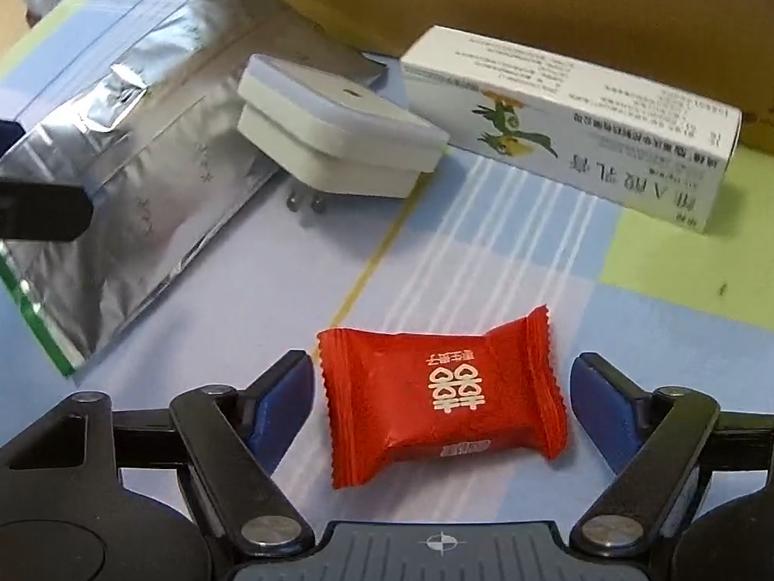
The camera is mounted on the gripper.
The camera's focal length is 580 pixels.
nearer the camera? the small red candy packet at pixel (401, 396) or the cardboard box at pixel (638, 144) the small red candy packet
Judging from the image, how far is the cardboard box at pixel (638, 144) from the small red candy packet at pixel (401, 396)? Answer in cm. 11.2 cm
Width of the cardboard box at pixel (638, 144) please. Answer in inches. 1.8 in
